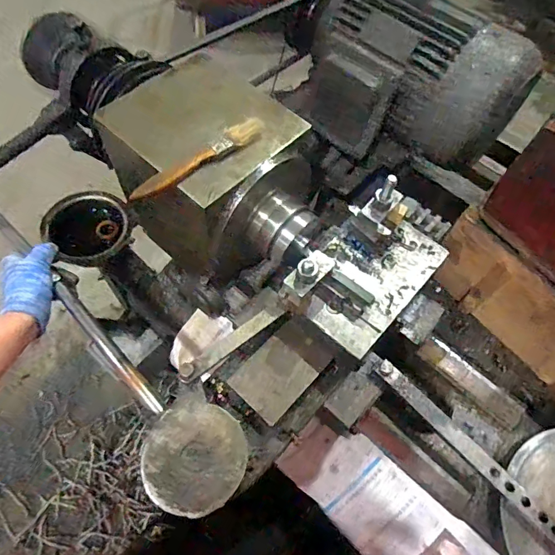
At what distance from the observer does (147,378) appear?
686mm

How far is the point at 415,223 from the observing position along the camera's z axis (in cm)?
55.0

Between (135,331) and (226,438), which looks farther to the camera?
(135,331)

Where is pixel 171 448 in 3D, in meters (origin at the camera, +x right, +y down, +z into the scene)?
(-0.103, 0.167, 0.413)

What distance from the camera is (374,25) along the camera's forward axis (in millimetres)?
587

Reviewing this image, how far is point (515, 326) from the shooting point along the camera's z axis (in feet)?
1.99

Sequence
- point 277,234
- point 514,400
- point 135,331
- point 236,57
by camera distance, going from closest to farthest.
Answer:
point 277,234, point 514,400, point 236,57, point 135,331

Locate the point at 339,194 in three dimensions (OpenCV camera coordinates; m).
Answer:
(0.100, -0.134, 0.681)

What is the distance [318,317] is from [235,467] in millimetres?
168

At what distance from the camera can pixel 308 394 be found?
46.2 cm

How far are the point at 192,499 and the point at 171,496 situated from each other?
21 mm

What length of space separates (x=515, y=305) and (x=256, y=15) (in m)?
0.55

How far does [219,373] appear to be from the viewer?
47.0cm

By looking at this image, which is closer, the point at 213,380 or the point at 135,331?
the point at 213,380

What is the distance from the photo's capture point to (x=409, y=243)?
502 millimetres

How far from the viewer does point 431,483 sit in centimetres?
44.9

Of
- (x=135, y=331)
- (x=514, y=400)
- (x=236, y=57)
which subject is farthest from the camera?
(x=135, y=331)

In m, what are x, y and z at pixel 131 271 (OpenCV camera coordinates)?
(-0.234, -0.009, 0.682)

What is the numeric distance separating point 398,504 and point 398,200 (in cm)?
36.6

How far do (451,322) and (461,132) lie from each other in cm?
29.1

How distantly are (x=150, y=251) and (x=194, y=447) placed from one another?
14.28 inches

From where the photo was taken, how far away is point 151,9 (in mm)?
1949
